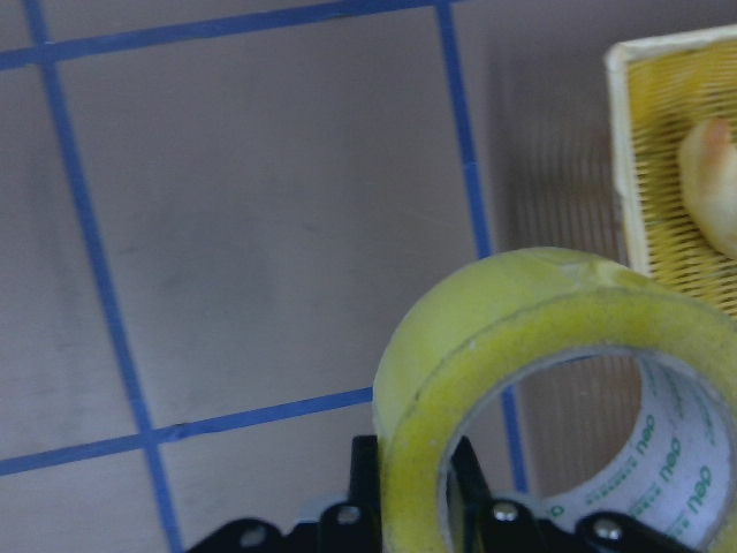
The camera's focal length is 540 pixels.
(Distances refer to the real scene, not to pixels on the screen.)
Could you work out the distance between the spot at pixel <451, 528> and the spot at pixel <531, 153>?
=> Around 0.268 meters.
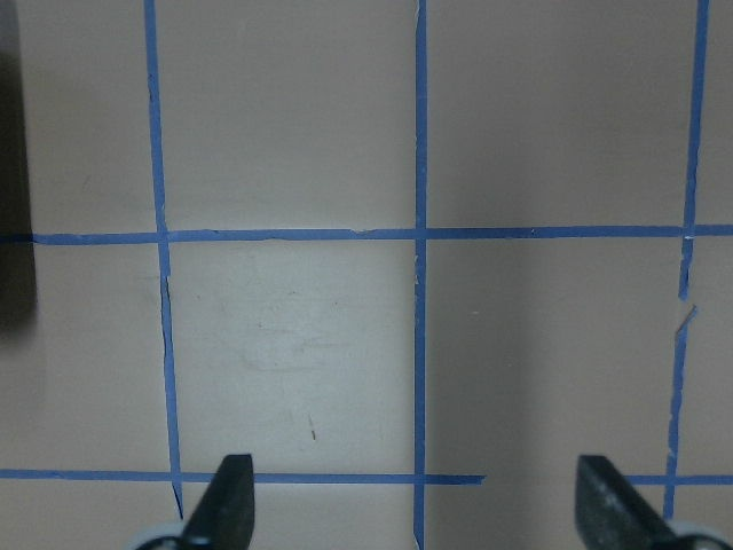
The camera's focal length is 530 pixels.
Could you work out the distance between the spot at pixel <159, 477> and the spot at pixel <517, 228>?
=> Around 0.422 meters.
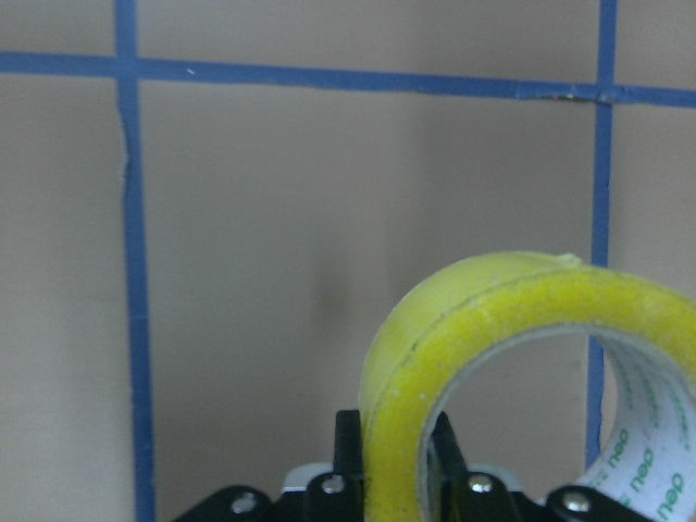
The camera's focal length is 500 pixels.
Could you work out the distance between the spot at pixel <514, 112> and the spot at pixel <252, 41>?
=> Around 0.139 meters.
